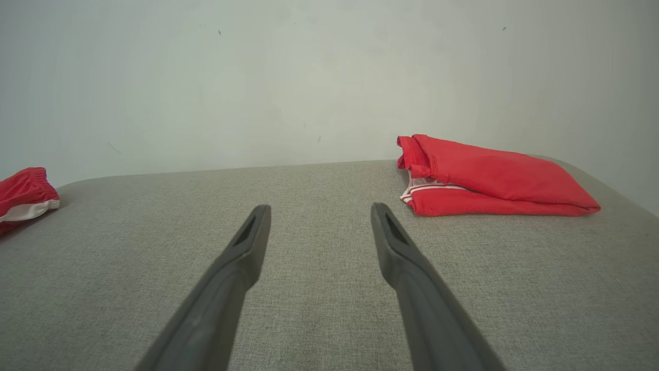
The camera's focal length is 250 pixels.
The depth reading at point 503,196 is 28.5 cm.
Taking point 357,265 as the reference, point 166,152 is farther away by 41.5 cm.
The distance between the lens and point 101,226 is 32.4 cm.
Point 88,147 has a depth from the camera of 66.3 cm.
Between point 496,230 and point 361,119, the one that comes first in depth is point 496,230.
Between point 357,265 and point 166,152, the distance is 62.9 cm.
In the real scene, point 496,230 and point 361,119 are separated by 37.7 cm, point to point.
